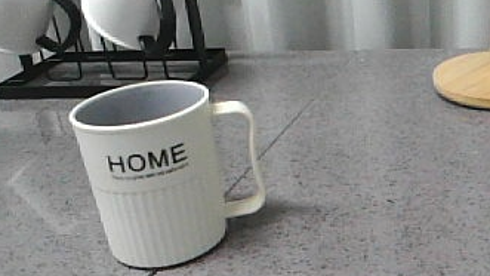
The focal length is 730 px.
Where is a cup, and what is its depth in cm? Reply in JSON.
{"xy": [142, 134], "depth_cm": 40.8}
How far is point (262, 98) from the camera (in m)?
0.721
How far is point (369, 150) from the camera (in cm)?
58.2
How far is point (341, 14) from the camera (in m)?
0.853
